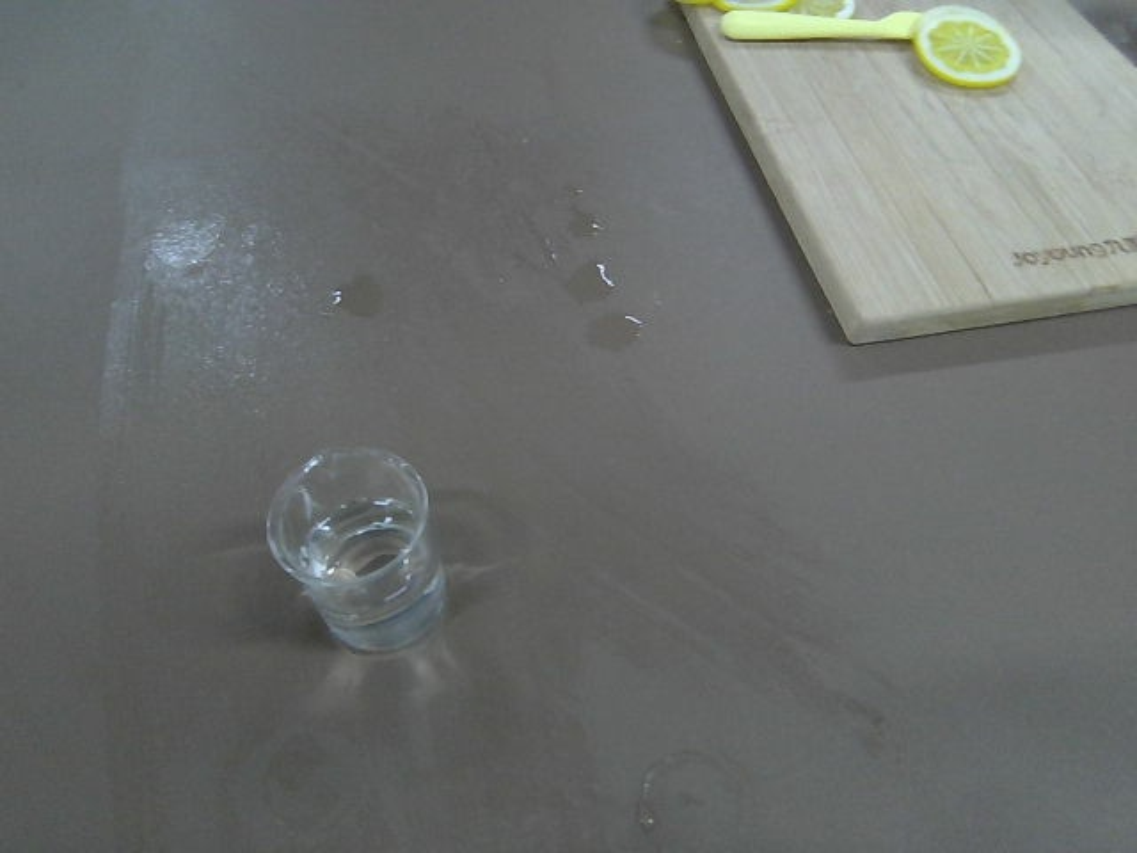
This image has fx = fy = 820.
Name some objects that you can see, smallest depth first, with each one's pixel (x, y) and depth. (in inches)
- wooden cutting board: [919, 203]; 16.1 in
- yellow lemon slice: [960, 45]; 18.6 in

